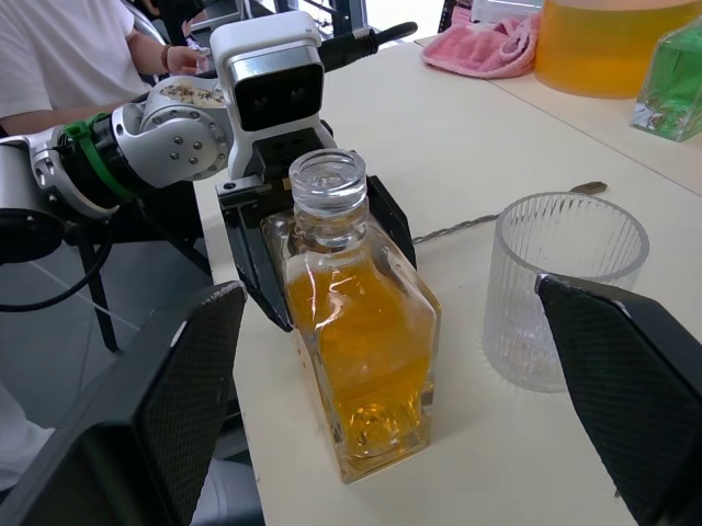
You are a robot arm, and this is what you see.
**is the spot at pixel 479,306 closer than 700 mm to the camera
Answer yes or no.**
Yes.

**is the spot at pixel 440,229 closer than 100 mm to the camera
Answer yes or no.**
No.

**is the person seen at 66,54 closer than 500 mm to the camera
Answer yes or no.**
No.

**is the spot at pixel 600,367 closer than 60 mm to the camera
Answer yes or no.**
No.

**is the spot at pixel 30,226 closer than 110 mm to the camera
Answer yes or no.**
No.

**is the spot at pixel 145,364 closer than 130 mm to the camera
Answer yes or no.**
Yes.

